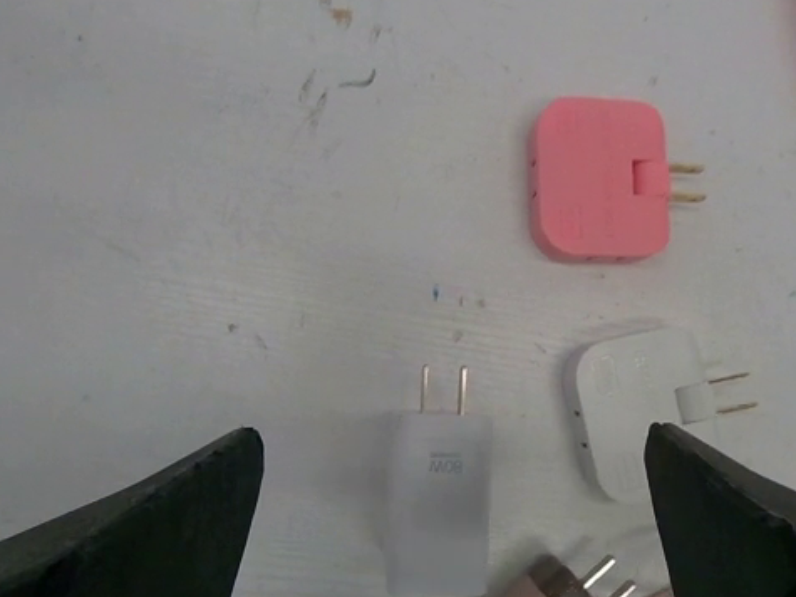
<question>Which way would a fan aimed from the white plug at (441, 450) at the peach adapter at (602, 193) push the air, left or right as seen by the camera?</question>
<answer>right</answer>
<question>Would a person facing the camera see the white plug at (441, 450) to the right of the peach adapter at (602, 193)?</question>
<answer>yes</answer>
